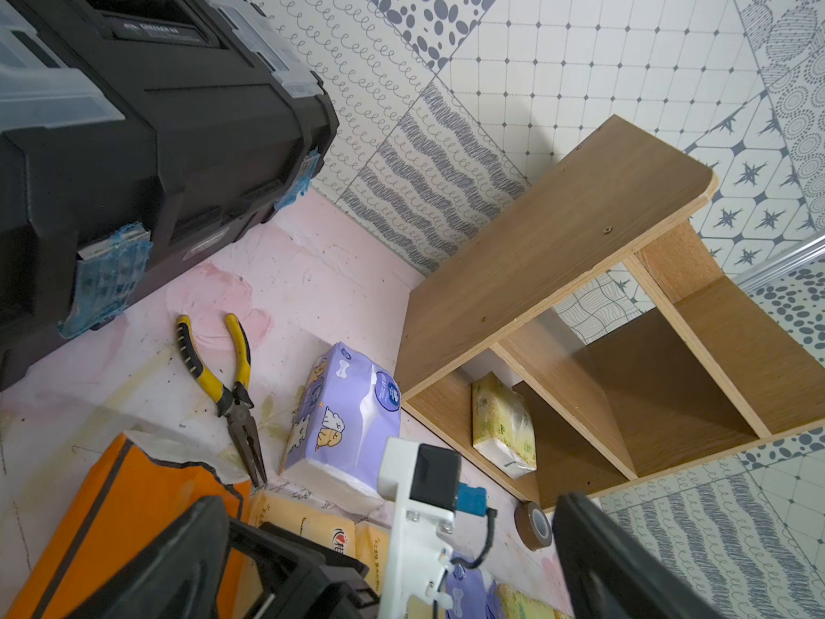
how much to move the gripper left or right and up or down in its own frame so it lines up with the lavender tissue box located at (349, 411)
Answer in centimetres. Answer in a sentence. Aligning the claw with the lavender tissue box located at (349, 411) in gripper coordinates takes 4.1 cm left and 15.4 cm down.
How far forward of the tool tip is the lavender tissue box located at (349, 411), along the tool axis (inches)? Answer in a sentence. The lavender tissue box located at (349, 411) lies ahead of the gripper tips, along the gripper axis, by 8.3 in.
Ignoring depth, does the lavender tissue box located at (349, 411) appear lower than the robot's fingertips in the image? No.
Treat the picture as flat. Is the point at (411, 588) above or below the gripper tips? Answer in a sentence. The point at (411, 588) appears below the gripper tips in the picture.
